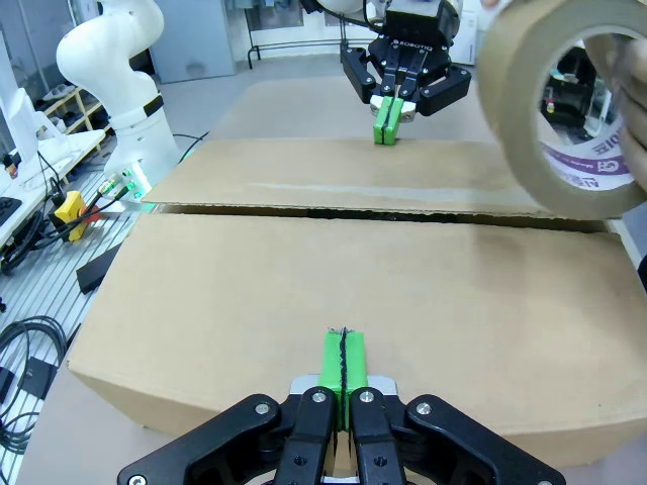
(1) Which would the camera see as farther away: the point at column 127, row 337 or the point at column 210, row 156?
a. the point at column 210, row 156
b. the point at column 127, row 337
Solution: a
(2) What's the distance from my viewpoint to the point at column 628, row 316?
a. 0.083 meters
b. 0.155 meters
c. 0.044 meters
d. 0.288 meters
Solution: b
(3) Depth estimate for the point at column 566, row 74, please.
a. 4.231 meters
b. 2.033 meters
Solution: b
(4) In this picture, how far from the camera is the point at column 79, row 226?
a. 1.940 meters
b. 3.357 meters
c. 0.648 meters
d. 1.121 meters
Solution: c
